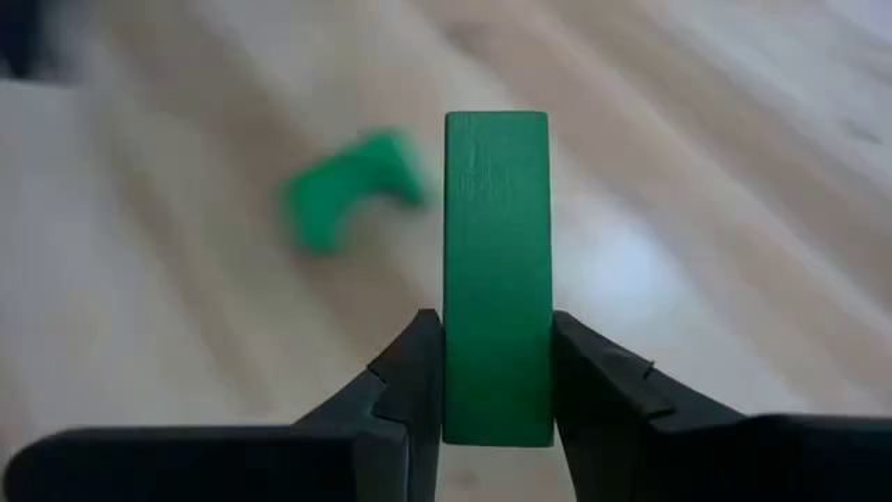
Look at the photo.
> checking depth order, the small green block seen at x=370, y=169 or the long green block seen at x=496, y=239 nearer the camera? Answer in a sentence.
Of the small green block seen at x=370, y=169 and the long green block seen at x=496, y=239, nearest the camera position is the long green block.
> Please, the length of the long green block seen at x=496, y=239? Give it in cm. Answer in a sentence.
Measured end to end, the long green block seen at x=496, y=239 is approximately 7.2 cm.
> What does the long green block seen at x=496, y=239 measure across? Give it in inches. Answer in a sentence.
The physical width of the long green block seen at x=496, y=239 comes out to 0.9 in.
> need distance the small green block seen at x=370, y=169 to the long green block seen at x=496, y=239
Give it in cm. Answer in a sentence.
The long green block seen at x=496, y=239 lies at a distance from the small green block seen at x=370, y=169 of about 11.2 cm.
